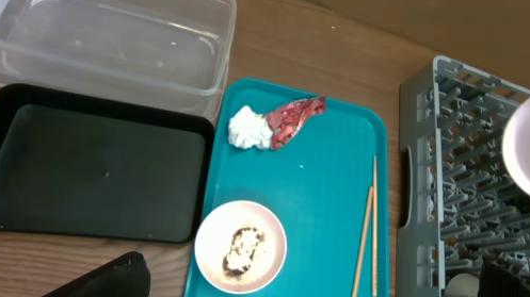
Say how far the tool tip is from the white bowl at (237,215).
The distance from the fingertips to the white bowl at (237,215) is 40.9 centimeters.
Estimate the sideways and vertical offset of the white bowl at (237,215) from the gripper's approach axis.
In the tool frame, pointing the fingers straight at the white bowl at (237,215) calls for a shift of 11.0 centimeters left and 22.5 centimeters down.
